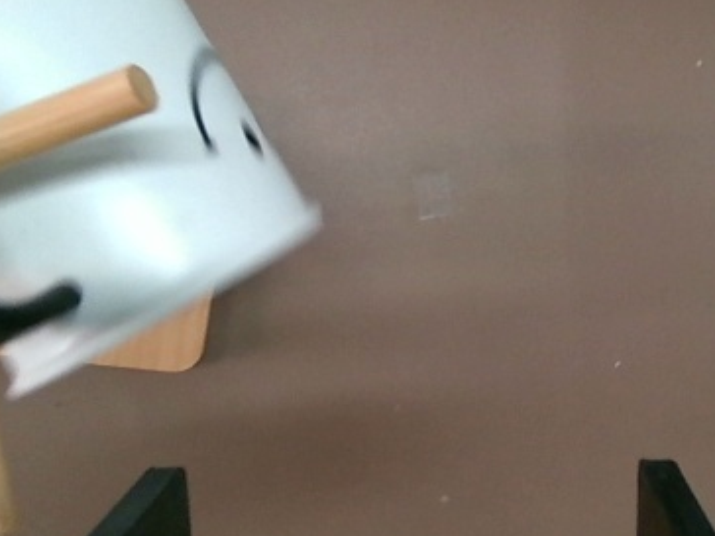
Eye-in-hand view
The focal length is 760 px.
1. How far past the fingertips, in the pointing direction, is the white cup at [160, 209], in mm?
Estimated 22 millimeters.
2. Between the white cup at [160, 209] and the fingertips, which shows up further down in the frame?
In the frame, the fingertips appear further down.
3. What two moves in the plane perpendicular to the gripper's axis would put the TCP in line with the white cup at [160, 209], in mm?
It's 63 millimeters left and 57 millimeters up.
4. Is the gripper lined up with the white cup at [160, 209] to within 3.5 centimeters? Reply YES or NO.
NO
